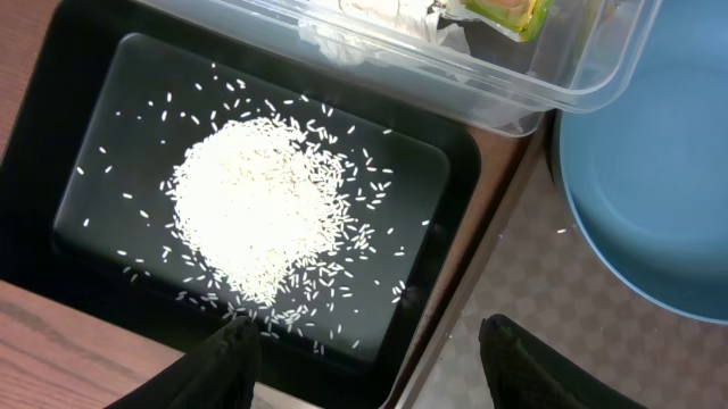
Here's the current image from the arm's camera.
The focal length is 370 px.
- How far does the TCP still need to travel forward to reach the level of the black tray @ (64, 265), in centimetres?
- 14.5 centimetres
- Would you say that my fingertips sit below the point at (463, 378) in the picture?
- No
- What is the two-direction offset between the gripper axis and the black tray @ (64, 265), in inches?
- Left 8.5 inches, down 3.2 inches
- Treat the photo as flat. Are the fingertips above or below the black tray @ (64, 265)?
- Below
